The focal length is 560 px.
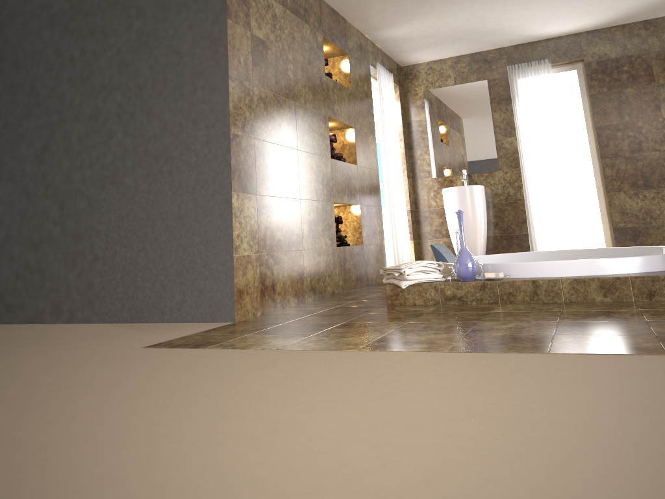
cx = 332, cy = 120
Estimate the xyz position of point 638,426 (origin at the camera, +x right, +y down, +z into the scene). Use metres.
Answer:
(0.60, 0.60, 1.10)

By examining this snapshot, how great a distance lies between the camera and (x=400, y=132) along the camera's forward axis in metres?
6.70

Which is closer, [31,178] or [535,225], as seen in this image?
[31,178]

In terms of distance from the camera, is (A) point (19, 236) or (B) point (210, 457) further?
(A) point (19, 236)

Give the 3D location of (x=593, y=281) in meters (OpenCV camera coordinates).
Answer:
(1.38, 0.85, 2.96)

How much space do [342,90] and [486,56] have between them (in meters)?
2.38

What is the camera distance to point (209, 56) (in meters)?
3.48

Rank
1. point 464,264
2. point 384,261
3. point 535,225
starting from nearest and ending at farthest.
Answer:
1. point 464,264
2. point 384,261
3. point 535,225

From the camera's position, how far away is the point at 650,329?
2.08m

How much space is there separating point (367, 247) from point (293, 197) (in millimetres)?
1421

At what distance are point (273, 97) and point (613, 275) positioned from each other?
2.32 metres

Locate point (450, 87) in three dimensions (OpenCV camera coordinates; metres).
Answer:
(1.42, -0.40, 6.74)

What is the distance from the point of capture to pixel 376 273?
5.18 metres

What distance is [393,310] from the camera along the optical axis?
312 cm

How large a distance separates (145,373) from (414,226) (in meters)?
4.93

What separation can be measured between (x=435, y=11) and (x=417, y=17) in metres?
0.19

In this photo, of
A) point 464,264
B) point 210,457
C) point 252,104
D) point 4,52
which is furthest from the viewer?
point 4,52

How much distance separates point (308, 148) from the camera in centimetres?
425

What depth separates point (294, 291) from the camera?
374 cm

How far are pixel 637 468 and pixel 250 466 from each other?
2.17 ft

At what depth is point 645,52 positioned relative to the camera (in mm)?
5943

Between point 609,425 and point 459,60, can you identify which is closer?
point 609,425

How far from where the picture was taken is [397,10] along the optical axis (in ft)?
17.4
